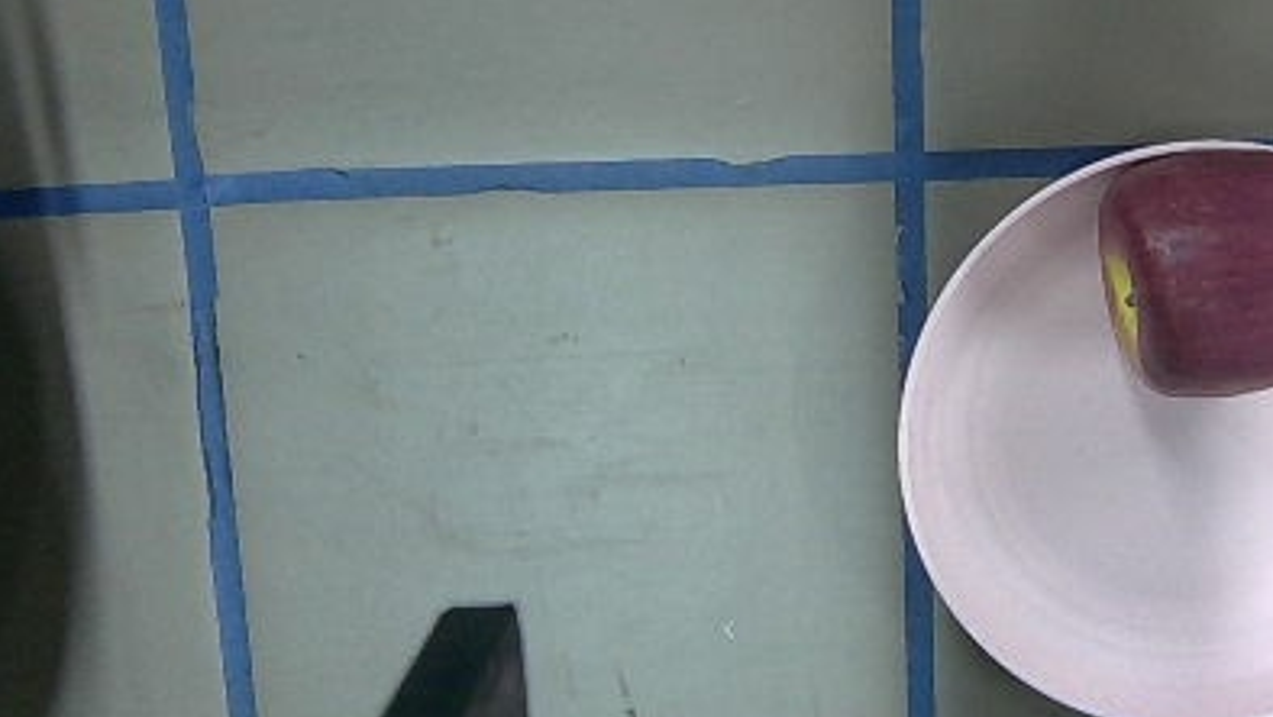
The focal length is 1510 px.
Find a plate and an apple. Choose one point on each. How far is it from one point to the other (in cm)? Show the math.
Plate: pixel (1197, 540), depth ≈ 52.3 cm
Apple: pixel (1229, 269), depth ≈ 43.0 cm
Offset across the image ≈ 9.4 cm
Depth offset = 52.3 − 43.0 = 9.3 cm
Total distance = √(offset across the image² + depth offset²) = √(9.4² + 9.3²) = 13.2 cm
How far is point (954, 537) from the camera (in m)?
0.515
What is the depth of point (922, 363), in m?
0.490
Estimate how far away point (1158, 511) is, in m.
0.521
